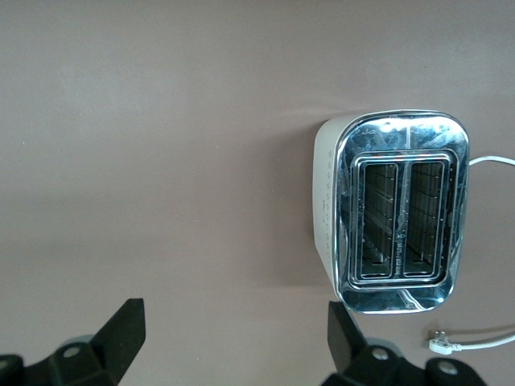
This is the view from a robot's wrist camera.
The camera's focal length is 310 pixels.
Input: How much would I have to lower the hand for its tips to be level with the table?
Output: 38 centimetres
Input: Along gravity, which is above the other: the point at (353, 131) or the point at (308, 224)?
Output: The point at (353, 131)
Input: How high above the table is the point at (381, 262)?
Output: 16 centimetres
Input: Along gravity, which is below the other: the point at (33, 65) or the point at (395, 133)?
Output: The point at (33, 65)
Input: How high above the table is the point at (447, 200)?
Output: 18 centimetres
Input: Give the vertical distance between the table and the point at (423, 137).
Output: 18 centimetres
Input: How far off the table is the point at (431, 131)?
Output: 18 centimetres
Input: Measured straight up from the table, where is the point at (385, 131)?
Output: 18 centimetres
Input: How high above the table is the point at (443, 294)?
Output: 18 centimetres
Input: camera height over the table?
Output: 53 centimetres
